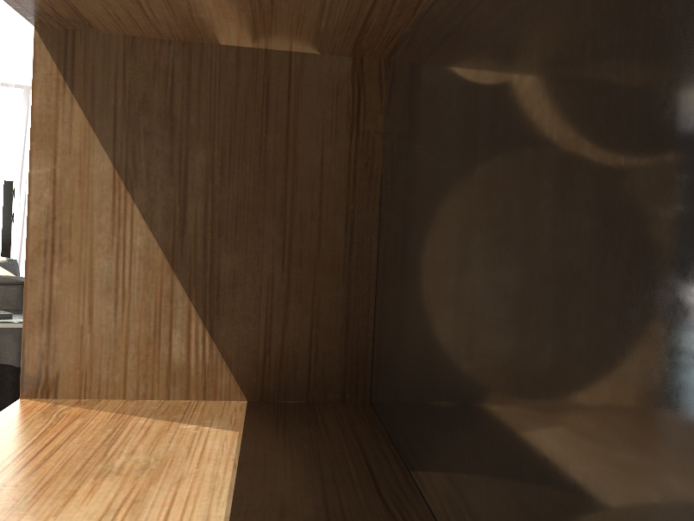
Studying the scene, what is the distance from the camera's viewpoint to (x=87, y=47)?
60 cm

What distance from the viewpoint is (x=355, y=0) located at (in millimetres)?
467

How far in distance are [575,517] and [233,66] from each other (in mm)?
489

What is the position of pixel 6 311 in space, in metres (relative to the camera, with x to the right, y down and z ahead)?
(-1.46, 0.22, 3.42)

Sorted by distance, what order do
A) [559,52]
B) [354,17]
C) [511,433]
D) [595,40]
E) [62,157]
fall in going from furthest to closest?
1. [62,157]
2. [354,17]
3. [511,433]
4. [559,52]
5. [595,40]

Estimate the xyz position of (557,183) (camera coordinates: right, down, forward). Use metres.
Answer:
(0.07, -0.02, 0.23)

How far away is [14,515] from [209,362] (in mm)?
254

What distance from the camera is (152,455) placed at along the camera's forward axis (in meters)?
0.47

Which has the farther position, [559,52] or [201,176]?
[201,176]

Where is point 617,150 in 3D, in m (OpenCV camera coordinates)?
(0.07, -0.03, 0.19)

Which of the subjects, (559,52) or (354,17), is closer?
(559,52)

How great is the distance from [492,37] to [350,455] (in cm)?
28

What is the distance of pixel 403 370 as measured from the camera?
0.49m

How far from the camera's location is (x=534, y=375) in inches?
9.6

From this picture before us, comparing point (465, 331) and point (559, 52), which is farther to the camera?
point (465, 331)

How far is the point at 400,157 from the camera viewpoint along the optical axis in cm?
54

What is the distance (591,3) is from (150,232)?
1.52 feet

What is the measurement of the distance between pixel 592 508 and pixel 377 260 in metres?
0.44

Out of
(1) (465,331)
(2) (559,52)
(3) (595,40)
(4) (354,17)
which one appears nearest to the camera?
(3) (595,40)

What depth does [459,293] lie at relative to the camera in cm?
35

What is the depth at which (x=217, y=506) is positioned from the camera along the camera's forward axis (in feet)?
1.28

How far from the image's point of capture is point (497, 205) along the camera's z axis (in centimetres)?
29

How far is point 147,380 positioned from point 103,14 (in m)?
0.28
